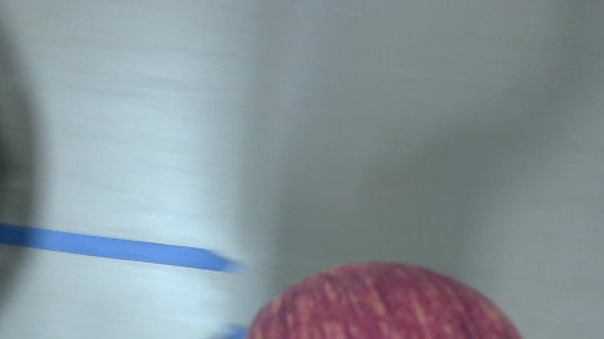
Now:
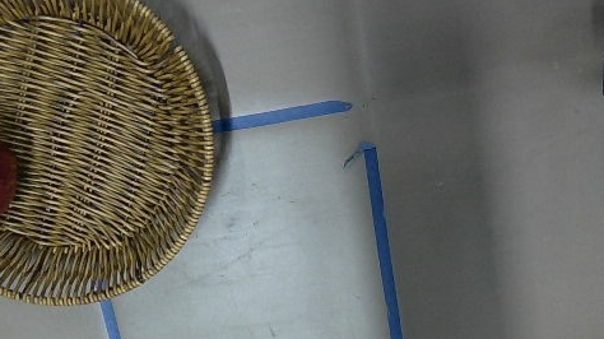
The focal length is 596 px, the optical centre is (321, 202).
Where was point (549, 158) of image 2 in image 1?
out of view
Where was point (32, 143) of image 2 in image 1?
out of view
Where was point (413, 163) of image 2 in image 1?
out of view
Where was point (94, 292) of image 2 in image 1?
out of view
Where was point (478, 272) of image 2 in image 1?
out of view
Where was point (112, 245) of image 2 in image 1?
out of view
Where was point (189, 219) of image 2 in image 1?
out of view
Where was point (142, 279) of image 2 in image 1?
out of view
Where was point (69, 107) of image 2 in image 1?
out of view
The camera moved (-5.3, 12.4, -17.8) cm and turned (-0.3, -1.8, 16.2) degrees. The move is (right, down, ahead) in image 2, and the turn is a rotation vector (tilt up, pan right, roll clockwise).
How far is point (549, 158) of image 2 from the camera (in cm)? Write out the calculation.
Match in image 1: out of view, so can't triangulate
Estimated depth ≈ 47.1 cm
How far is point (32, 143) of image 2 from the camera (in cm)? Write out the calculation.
Match in image 1: out of view, so can't triangulate
Estimated depth ≈ 46.8 cm
